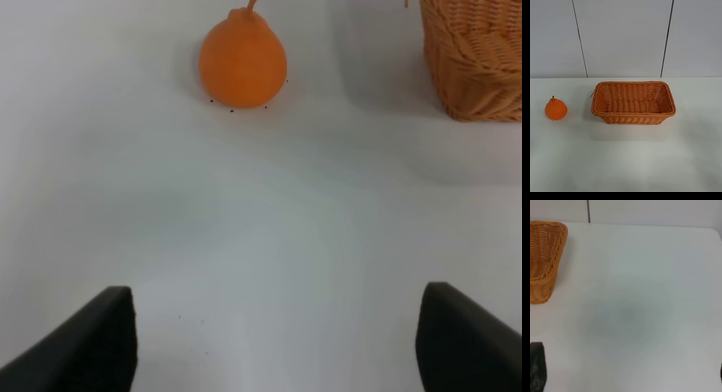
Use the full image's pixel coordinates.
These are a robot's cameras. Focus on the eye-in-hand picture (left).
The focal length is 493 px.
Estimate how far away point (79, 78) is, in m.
0.50
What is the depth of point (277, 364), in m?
0.36
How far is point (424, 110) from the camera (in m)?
0.49
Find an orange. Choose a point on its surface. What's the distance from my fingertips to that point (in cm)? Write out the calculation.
Where the fingertips would meet: pixel (279, 319), depth ≈ 12.4 cm
Orange: pixel (241, 60), depth ≈ 43.5 cm
Forward = object depth - fingertip depth = 43.5 - 12.4 = 31.1 cm
Right of the fingertips ≈ -2.4 cm
Down from the fingertips ≈ -15.2 cm
Total distance = √(forward² + right² + down²) = √(31.1² + (-2.4)² + (-15.2)²) = 34.7 cm
